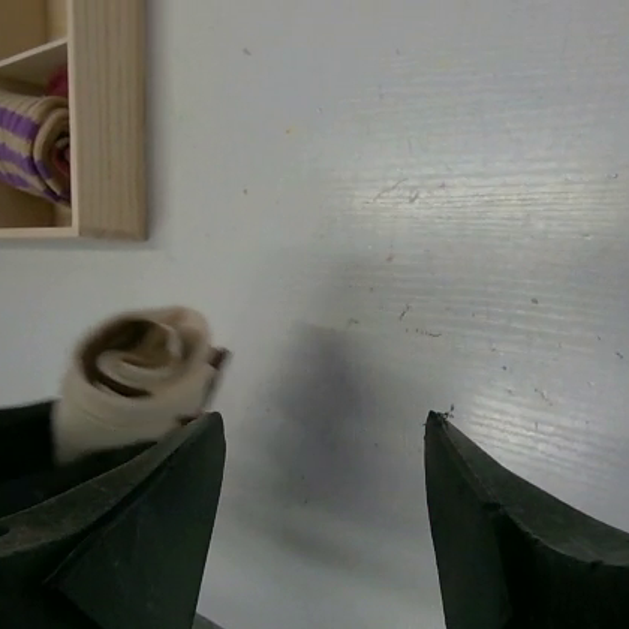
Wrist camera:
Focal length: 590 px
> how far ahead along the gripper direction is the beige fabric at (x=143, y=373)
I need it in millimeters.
64 mm
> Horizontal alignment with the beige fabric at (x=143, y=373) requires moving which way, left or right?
left
